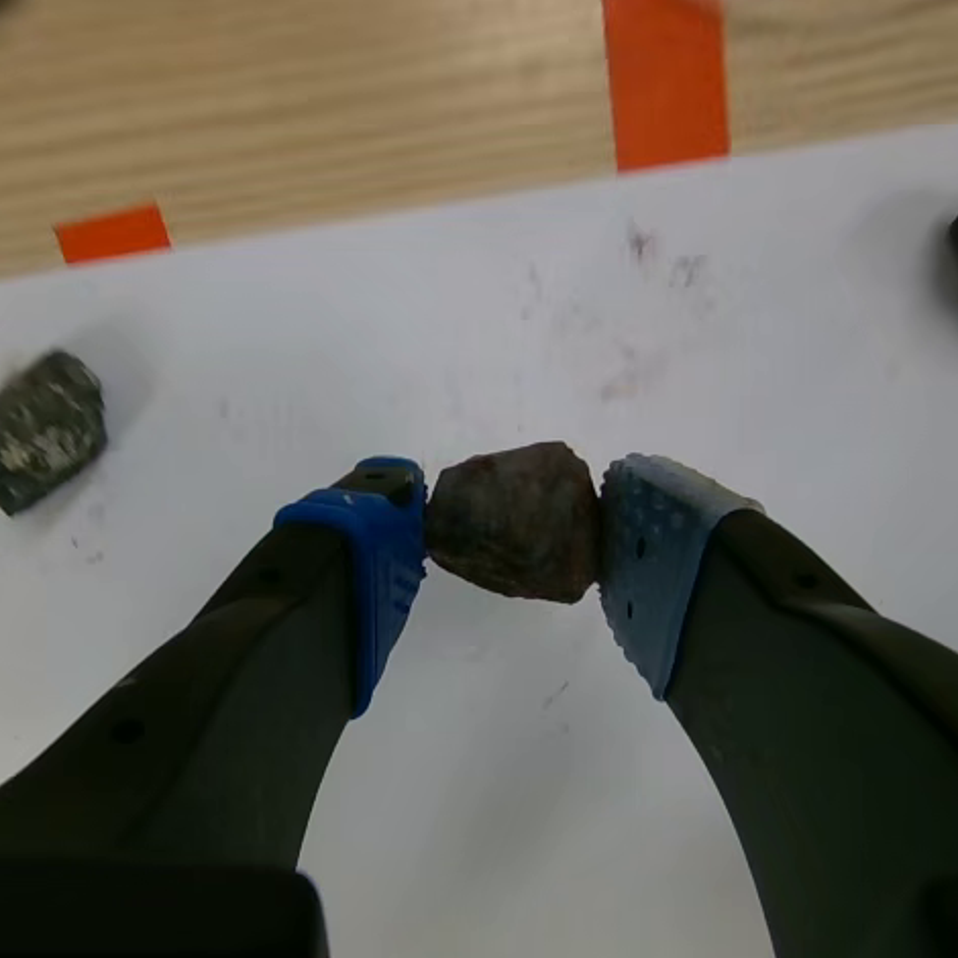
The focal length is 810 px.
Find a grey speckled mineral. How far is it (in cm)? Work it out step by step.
Pixel: (31, 427)
Edges: (3, 384), (70, 479)
Apparent size = sqrt((70 - 3)**2 + (479 - 384)**2) = 116 px
True size ~ 2.0 cm
Distance from the camera = focal length * true size / apparent size = 810 * 2.0 / 116 = 14.0 cm
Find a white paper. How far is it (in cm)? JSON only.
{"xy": [765, 361], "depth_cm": 15.1}
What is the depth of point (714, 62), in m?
0.138
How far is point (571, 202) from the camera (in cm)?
14.4
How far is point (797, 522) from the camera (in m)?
0.158
